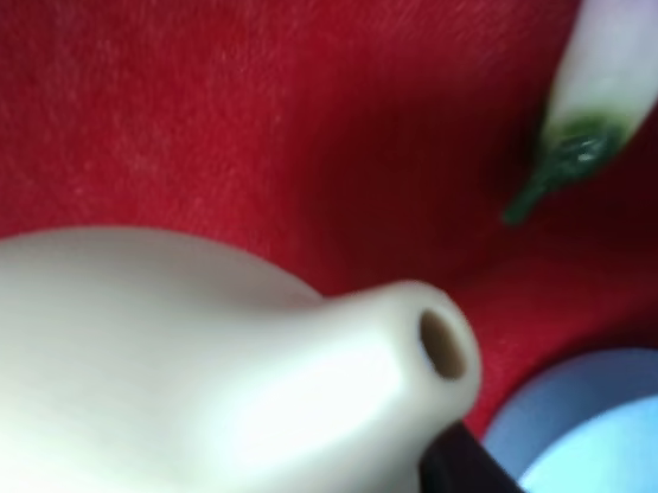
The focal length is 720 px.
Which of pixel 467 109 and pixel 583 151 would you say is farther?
pixel 467 109

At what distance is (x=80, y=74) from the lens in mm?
231

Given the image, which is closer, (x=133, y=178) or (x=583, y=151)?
(x=583, y=151)

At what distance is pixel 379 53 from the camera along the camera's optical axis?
0.23m

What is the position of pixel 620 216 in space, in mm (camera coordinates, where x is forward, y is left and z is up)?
(251, -100, 10)

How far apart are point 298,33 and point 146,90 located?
0.171 feet

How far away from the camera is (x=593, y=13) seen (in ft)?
0.68

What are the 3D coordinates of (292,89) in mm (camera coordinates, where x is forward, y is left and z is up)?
(235, 12, 51)

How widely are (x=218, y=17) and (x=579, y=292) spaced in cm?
15.5

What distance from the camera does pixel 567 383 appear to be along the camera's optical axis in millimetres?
240

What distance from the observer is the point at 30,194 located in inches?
9.46

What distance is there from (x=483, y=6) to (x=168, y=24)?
0.10 meters

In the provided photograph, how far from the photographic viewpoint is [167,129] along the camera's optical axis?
0.777 ft

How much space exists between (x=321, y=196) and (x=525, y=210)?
67 millimetres

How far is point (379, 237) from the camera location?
250 mm

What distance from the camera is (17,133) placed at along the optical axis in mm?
235
